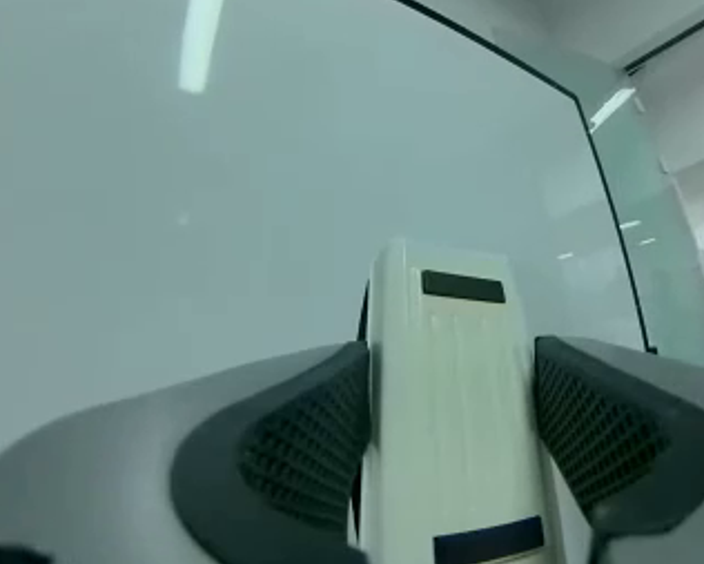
the eraser at (453, 446) camera depth = 9 centimeters.
point (319, 322) camera depth = 27 centimeters.
point (228, 72) camera depth = 25 centimeters.
point (350, 413) camera depth = 10 centimeters.
point (388, 88) camera depth = 33 centimeters.
point (669, 76) camera depth = 173 centimeters.
more remote of point (524, 493) and point (344, 195) = Point (344, 195).
